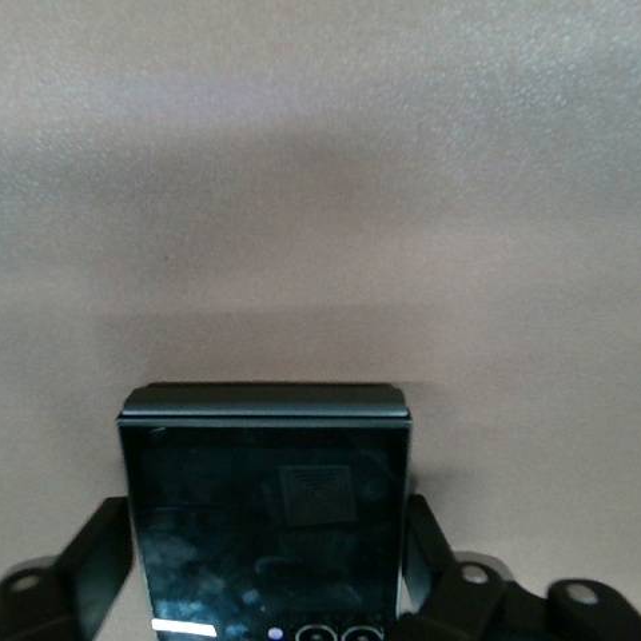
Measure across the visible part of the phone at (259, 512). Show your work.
True span ≈ 6.9 cm
Edges: (132, 512), (403, 512)
Apparent span = 403 - 132 = 271 px
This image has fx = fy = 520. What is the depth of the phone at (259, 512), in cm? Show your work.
Depth = focal length · true span / apparent span = 520 · 6.9 / 271 = 13.2 cm
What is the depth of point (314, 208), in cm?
12.1
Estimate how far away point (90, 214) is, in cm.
12.4
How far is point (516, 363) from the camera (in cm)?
13.2
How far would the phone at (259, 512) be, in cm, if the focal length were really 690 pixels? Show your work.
Depth = focal length · true span / apparent span = 690 · 6.9 / 271 = 17.6 cm
